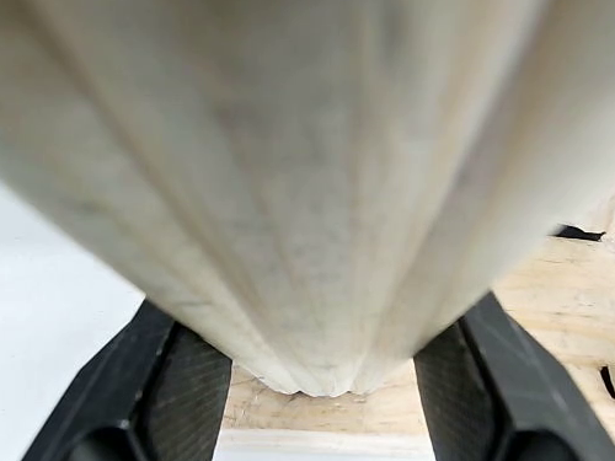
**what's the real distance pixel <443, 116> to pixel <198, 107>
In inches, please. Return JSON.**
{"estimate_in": 1.0}

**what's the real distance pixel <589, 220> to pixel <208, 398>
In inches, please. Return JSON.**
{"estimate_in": 8.4}

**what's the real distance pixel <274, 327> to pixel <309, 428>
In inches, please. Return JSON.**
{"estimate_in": 3.0}

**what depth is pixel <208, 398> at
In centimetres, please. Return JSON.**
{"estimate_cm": 7.4}

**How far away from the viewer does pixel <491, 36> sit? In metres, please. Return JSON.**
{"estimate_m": 0.033}

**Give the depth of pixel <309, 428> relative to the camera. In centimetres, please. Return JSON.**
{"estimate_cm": 12.5}

